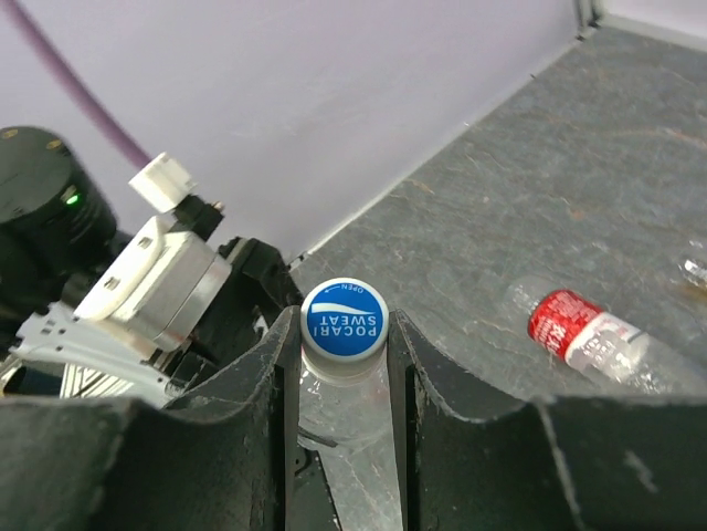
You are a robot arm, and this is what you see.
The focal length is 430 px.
1. how far is it the red label seen at x=563, y=314 to the blue logo seen at x=345, y=318
13.6 inches
2. Can you estimate how wide the red label seen at x=563, y=314 actually is?
2.3 inches
3. Looking at the blue logo seen at x=345, y=318, how wide is it?
0.9 inches
